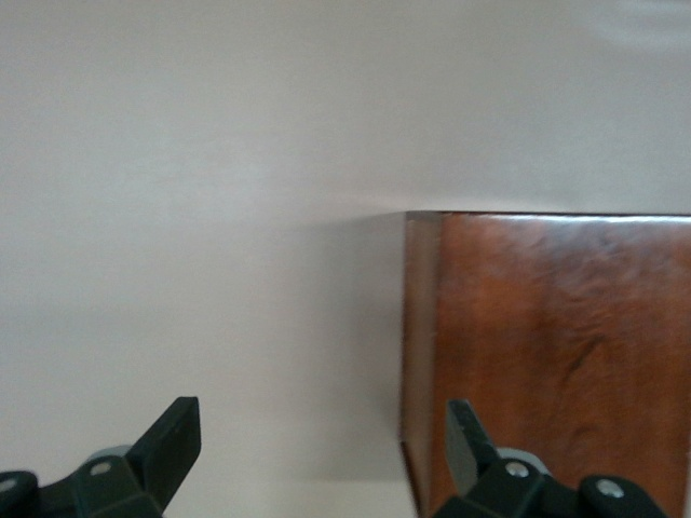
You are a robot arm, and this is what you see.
depth of the spot at pixel (119,475): 101 millimeters.
distance from camera to the spot at pixel (520,231): 376 millimeters.
the spot at pixel (211,37)/the spot at pixel (547,337) farther from lens: The spot at pixel (211,37).
the spot at pixel (23,332) depth from viewpoint: 601 millimeters.
the spot at pixel (369,366) camera distance: 610 millimeters.
the spot at pixel (487,194) depth value: 582 millimeters.
